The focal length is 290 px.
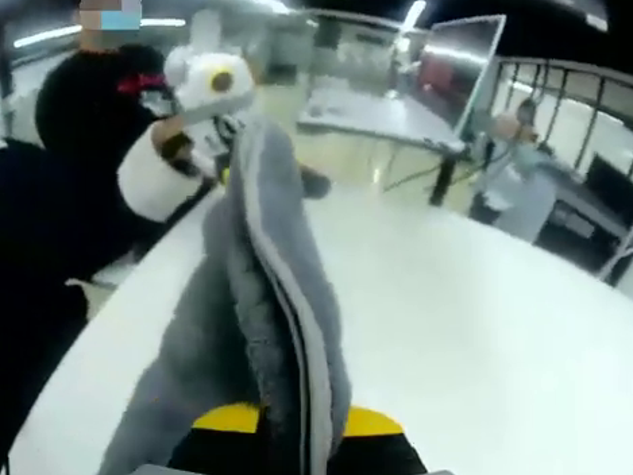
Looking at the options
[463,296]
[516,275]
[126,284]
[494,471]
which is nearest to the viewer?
[494,471]

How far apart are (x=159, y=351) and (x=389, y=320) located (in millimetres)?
220

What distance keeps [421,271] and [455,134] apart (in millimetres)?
230

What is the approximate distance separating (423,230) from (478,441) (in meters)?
0.32

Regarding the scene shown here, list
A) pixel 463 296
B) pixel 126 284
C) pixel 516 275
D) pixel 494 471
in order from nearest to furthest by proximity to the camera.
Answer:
pixel 494 471, pixel 126 284, pixel 463 296, pixel 516 275

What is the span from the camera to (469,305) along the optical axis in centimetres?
31.2

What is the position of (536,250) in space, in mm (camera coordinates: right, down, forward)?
(472, 9, 480)

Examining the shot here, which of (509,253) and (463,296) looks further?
(509,253)

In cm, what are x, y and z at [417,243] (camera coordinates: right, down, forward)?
(14.7, 0.6, 39.8)

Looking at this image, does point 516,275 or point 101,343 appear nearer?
point 101,343

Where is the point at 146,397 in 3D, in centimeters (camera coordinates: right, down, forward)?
(-13.1, 12.1, 16.6)

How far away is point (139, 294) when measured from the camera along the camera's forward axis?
24.6cm

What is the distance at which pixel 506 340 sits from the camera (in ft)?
0.90

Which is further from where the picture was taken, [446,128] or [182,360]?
[446,128]

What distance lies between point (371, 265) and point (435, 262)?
101mm

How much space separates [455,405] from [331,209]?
31.1 cm

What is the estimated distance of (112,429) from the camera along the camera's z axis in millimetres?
136

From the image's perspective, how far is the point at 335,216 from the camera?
0.41 metres

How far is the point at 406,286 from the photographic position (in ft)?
1.05

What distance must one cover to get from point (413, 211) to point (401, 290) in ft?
0.68

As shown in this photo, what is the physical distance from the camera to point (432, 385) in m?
0.22

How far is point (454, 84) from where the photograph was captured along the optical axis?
405 mm

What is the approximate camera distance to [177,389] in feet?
0.56
